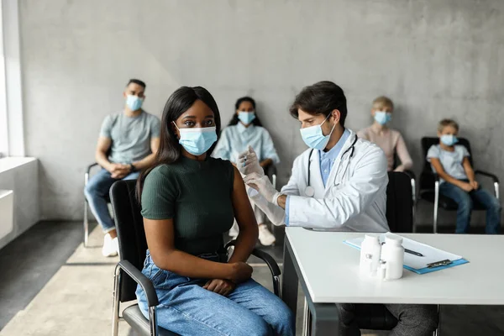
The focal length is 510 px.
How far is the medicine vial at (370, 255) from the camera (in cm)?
148.2
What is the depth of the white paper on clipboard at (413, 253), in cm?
170.2
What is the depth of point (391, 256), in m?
1.450
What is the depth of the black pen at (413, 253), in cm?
170.5
